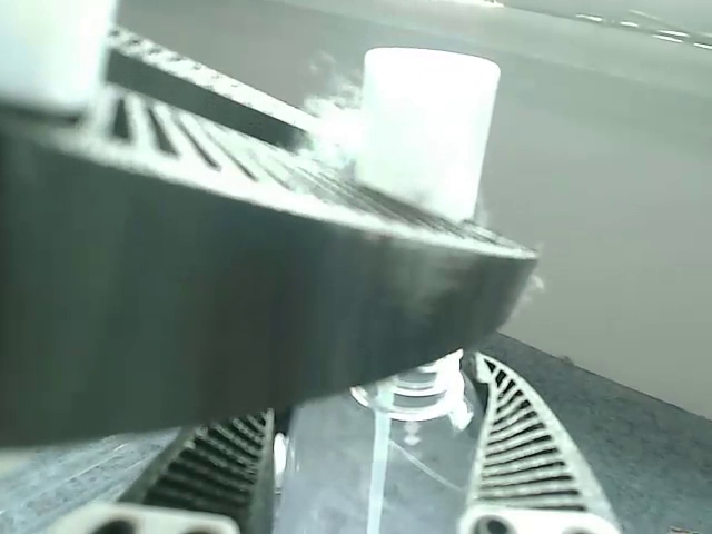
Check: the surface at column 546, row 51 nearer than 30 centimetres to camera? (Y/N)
N
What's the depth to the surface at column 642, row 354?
43.5 centimetres
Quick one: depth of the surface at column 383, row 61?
7.7 centimetres
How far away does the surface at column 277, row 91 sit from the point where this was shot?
52.7 centimetres
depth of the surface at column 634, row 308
42.9 centimetres
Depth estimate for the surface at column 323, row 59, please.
49.5 centimetres
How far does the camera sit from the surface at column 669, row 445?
38.0 centimetres
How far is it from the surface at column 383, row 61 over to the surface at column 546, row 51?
37.9 centimetres
